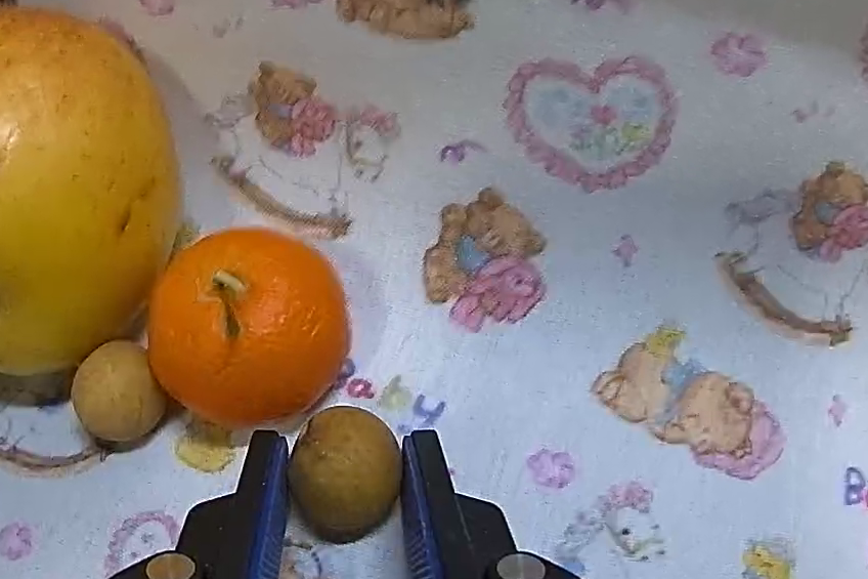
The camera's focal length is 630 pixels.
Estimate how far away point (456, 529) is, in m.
0.085
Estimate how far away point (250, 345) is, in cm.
12.2
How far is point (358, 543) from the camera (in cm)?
12.3
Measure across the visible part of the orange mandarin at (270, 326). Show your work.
True span ≈ 4.4 cm
Endpoints: (145, 334), (350, 322)
Apparent span = √((350 - 145)² + (334 - 322)²) = 205 px
